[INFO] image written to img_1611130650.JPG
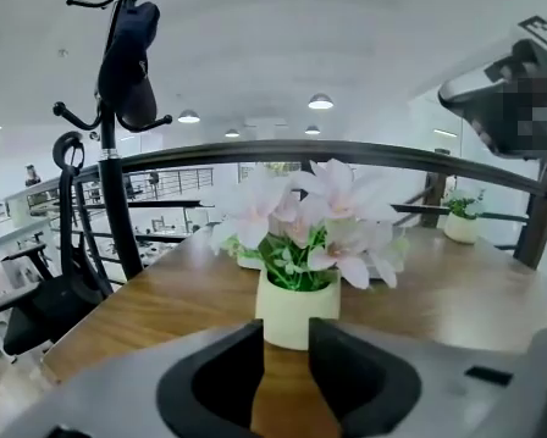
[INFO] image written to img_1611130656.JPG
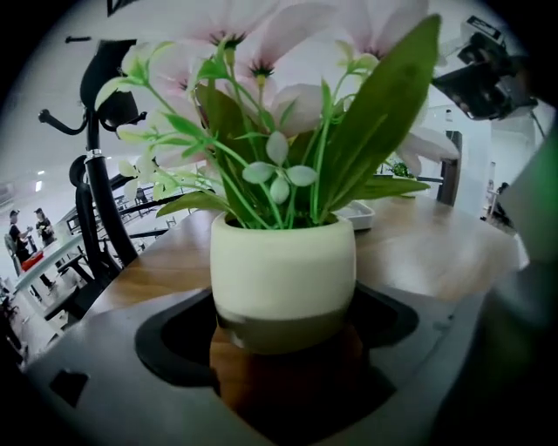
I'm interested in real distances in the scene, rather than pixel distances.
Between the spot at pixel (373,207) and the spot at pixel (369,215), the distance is 130 mm.
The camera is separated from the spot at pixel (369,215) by 214 mm.
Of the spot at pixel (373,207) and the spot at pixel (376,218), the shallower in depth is the spot at pixel (376,218).
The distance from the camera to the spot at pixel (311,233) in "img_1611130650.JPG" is 148 mm.
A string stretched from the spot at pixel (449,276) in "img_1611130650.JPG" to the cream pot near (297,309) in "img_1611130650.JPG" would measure 353 mm.
